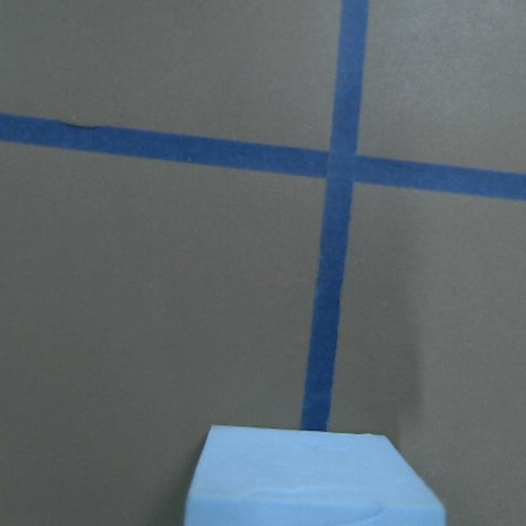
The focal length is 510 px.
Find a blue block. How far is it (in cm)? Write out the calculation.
Pixel: (260, 477)
Opposite edges: (194, 476), (416, 476)
Size in the image = 416 − 194 = 222 px
True size ≈ 6.1 cm
Distance = focal length × true size / size in the image = 510 × 6.1 / 222 = 14.0 cm
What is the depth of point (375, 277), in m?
0.183
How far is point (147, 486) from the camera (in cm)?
17.8
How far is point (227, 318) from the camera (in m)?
0.181
